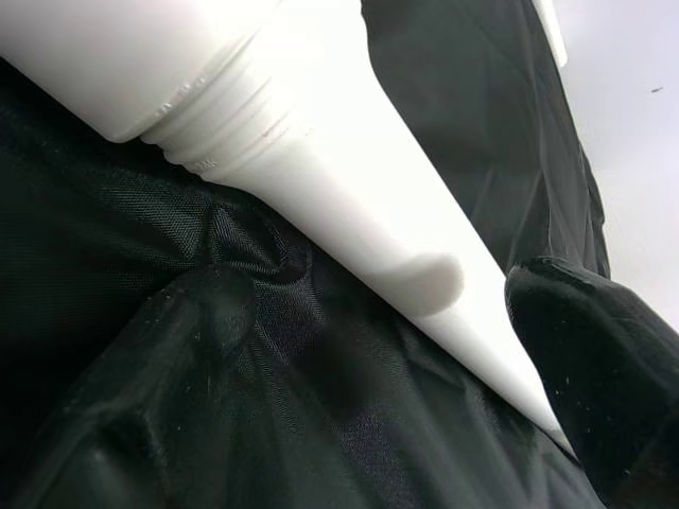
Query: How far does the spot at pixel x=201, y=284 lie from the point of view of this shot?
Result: 77 mm
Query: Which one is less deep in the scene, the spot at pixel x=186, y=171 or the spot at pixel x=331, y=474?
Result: the spot at pixel x=186, y=171
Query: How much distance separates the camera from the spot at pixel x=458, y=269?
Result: 122 mm
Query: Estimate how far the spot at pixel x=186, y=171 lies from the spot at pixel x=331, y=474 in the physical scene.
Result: 84 mm
